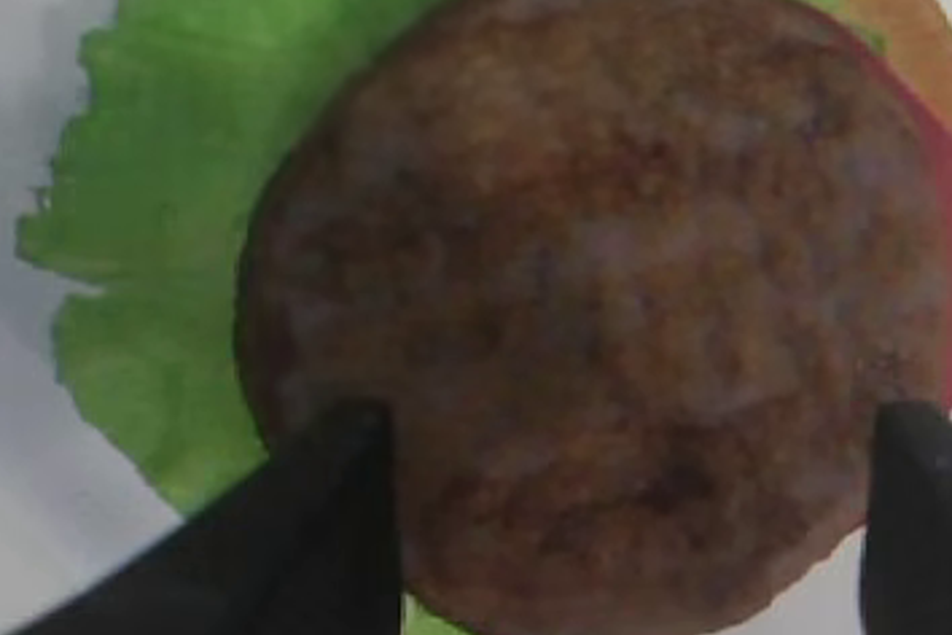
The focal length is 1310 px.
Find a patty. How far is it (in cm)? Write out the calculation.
Location: (614, 224)
Edges: (385, 56), (846, 534)
Size in pixels = sqrt((846 - 385)^2 + (534 - 56)^2) = 664 px
Physical size ≈ 8.6 cm
Distance from the camera = focal length * physical size / size in pixels = 1310 * 8.6 / 664 = 17.0 cm
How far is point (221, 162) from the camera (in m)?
0.181
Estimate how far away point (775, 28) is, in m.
0.171
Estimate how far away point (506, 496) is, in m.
0.163
